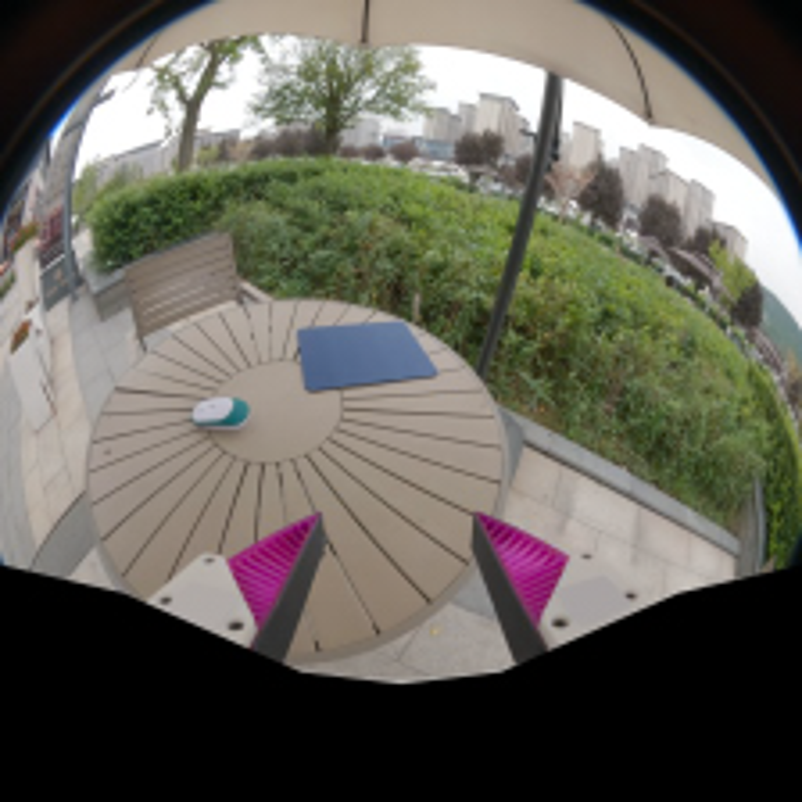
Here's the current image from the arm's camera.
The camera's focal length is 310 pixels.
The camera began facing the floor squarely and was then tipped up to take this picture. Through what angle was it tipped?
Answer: 47 deg
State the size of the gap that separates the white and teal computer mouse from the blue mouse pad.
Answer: 11.3 centimeters
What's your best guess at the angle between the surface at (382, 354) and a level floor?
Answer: 1 deg
